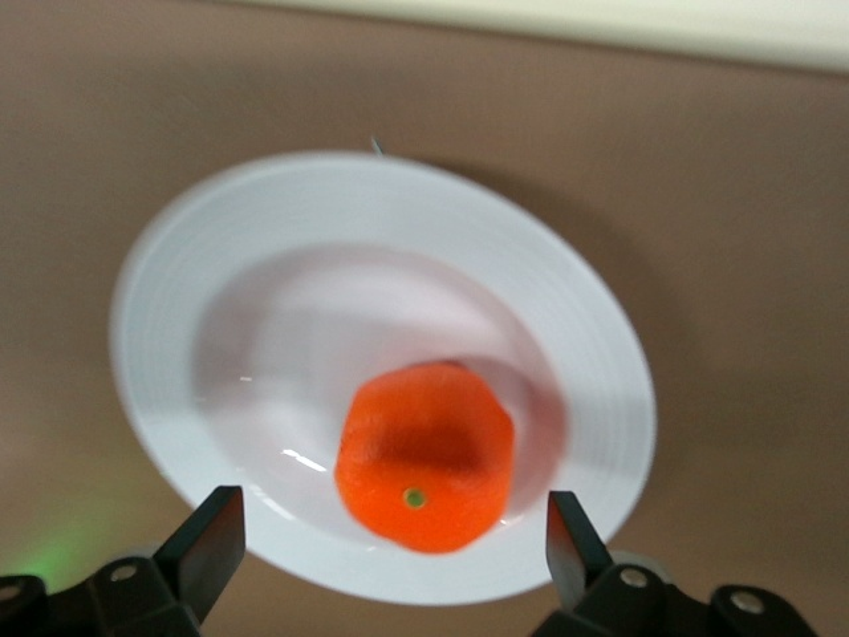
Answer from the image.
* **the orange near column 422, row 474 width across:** 6.5 centimetres.
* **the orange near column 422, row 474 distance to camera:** 17.9 centimetres.
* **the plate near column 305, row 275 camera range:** 19.4 centimetres.
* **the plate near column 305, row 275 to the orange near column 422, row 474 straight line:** 8.5 centimetres.
